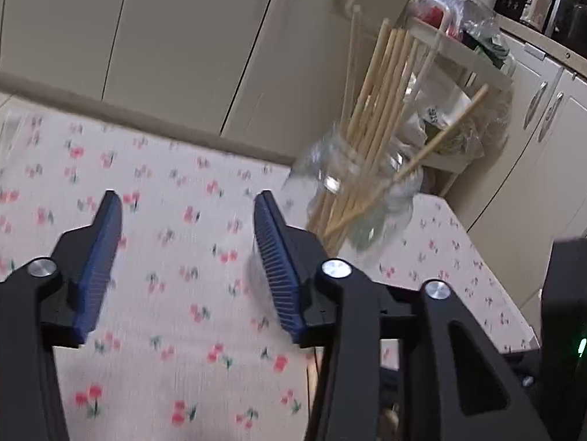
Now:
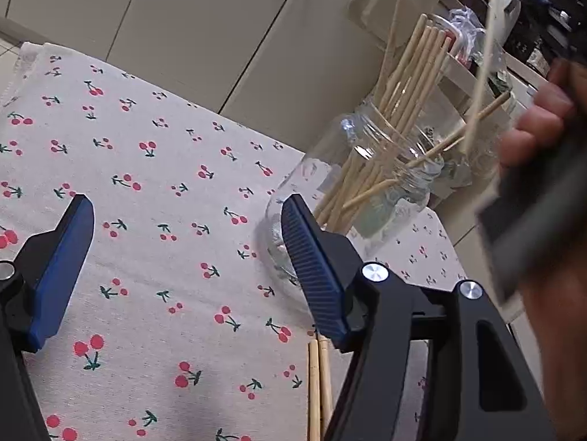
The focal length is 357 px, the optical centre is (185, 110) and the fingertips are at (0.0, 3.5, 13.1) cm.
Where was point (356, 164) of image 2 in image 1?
[329, 196]
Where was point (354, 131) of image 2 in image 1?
[321, 164]
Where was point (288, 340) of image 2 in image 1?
[284, 368]
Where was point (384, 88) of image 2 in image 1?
[351, 113]
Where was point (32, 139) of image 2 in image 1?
[20, 210]
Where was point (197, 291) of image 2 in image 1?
[188, 334]
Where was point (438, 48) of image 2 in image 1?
[406, 54]
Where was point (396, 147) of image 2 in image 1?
[372, 168]
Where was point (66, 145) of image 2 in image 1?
[52, 211]
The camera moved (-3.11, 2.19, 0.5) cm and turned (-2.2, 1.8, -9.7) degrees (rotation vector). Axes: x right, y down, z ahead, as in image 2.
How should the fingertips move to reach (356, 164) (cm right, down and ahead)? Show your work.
Match in image 1: (329, 196)
Lens distortion: too large to triangulate
Depth by eye ≈ 18.0 cm
Right of the camera ≈ 9.5 cm
Down from the camera ≈ 3.0 cm
Offset = (right, down, depth) - fingertips = (9.5, 3.0, 18.0) - (0.0, 3.5, 13.1) = (9.5, -0.5, 4.9) cm
Between the fingers? no
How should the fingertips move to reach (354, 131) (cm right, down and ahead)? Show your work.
Match in image 1: (321, 164)
Lens distortion: too large to triangulate
Depth by eye ≈ 18.6 cm
Right of the camera ≈ 9.6 cm
Down from the camera ≈ 1.2 cm
Offset = (right, down, depth) - fingertips = (9.6, 1.2, 18.6) - (0.0, 3.5, 13.1) = (9.6, -2.3, 5.5) cm
Between the fingers? no
